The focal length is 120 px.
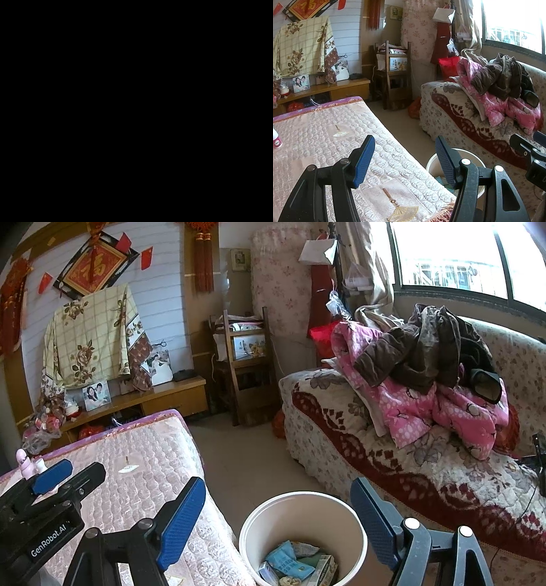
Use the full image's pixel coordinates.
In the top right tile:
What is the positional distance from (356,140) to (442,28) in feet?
5.263

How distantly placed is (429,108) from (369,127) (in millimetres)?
648

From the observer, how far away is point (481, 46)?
4.055 ft

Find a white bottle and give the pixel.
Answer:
[274, 136]

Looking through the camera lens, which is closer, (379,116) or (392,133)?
(392,133)

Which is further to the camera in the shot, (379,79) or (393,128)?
(379,79)

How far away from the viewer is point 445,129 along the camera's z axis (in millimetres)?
911

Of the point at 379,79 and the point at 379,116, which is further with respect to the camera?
the point at 379,79

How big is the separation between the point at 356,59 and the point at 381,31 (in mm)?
612

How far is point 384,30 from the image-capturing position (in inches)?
64.43

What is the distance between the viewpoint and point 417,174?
0.994 feet

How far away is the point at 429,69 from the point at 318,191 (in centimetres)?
183.0

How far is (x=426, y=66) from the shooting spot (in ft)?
5.557

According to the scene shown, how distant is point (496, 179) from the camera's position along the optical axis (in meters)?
0.054

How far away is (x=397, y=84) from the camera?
1.648 m

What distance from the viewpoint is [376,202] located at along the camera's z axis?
217mm

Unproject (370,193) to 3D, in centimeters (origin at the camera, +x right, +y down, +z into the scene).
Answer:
(-9.3, 20.4, 23.8)

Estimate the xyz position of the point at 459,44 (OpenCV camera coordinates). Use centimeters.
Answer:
(67.4, -87.7, 135.9)

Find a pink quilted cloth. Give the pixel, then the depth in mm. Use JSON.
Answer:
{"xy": [317, 137], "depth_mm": 388}
